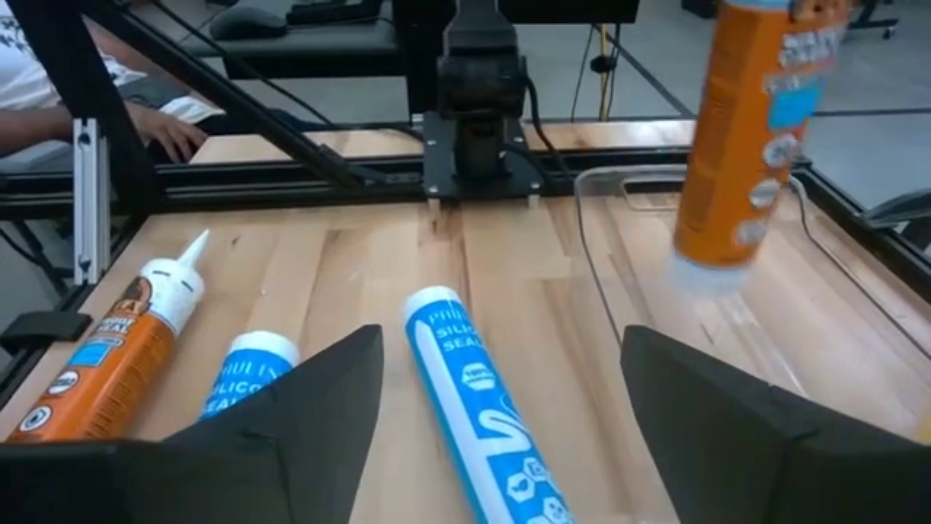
Does the blue tube near <505, 478> fall short of being as close to the camera as the white nozzle?
1: yes
2: no
Answer: 2
Switching sharp focus from the white nozzle to the orange silicone sealant tube near <82, 409>, should the focus distance move nearer or farther?
1: nearer
2: farther
Answer: 1
To place a cup beside the blue tube near <505, 478> on the side away from the white nozzle, should it go right or left of the blue tube near <505, 478> in the image?
1: left
2: right
Answer: 2
To carry the white nozzle over to the blue tube near <505, 478>, should the arm head toward the left side of the frame?
1: no
2: yes
Answer: 1
Which of the white nozzle or the orange silicone sealant tube near <82, 409> leaves more empty space between itself and the bottom of the image?
1: the orange silicone sealant tube
2: the white nozzle
Answer: 2
